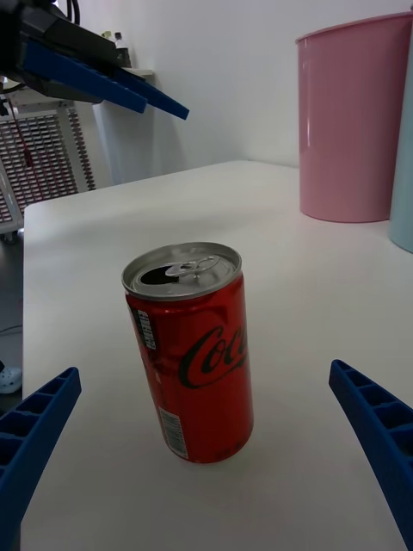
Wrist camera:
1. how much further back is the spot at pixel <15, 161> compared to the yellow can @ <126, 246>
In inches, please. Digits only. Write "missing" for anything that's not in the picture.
missing
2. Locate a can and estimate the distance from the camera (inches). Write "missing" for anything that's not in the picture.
<194, 349>, 5.3 inches
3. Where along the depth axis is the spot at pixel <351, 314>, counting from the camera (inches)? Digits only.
10.5
